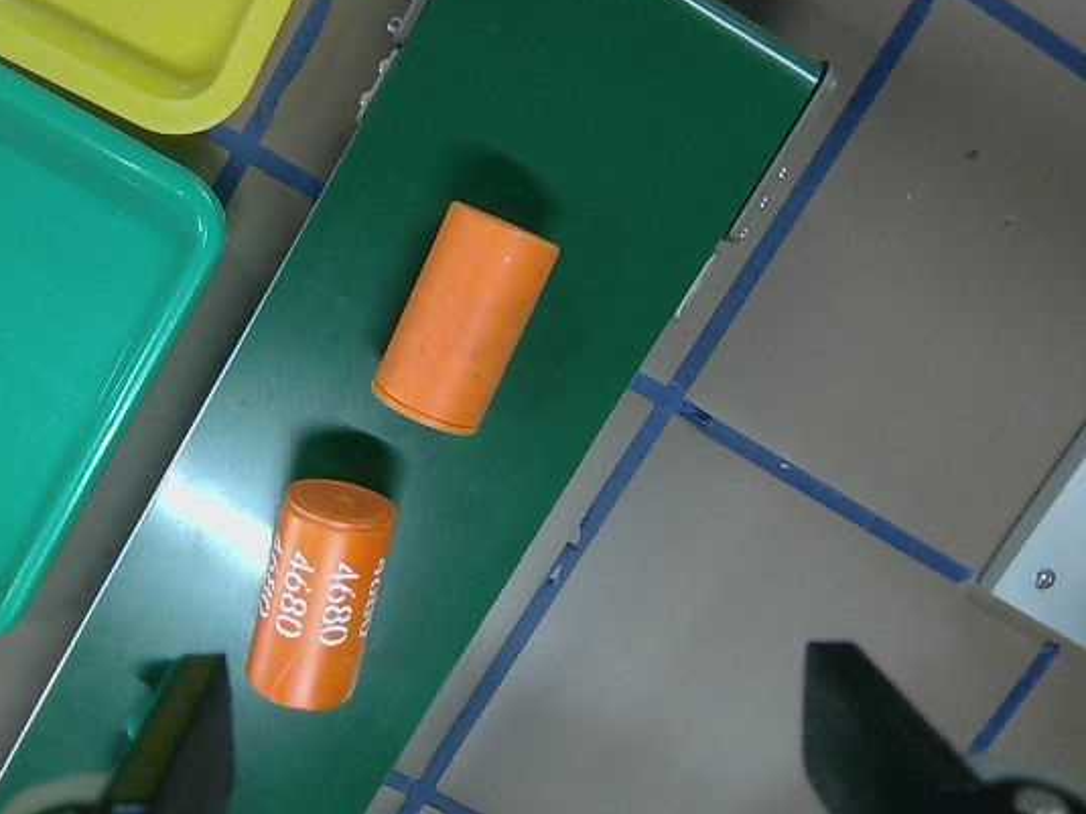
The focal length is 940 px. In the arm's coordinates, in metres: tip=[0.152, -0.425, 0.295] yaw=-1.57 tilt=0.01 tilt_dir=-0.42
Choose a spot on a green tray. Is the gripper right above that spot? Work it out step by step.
Green tray: at (1, 262)
Going straight down, the gripper lands at: (470, 423)
Gap right in the image ≈ -0.217 m
Gap up in the image ≈ 0.065 m
Image right, in the arm's axes = (cos(yaw), sin(yaw)) = (cos(-1.57), sin(-1.57)) = (0.001, -1.000)
Image up, in the arm's axes = (-sin(yaw), cos(yaw)) = (1.000, 0.001)
Move = gap right × image right + gap up × image up = -0.217 × (0.001, -1.000) + 0.065 × (1.000, 0.001) = (0.065, 0.217) m
Goal = tip + move = (0.152, -0.425) + (0.065, 0.217) = (0.217, -0.208) m
Distance to move = √(0.065² + 0.217²) = 0.227 m
Lined up (within 0.02 m)? 0.227 ≥ 0.02, so no
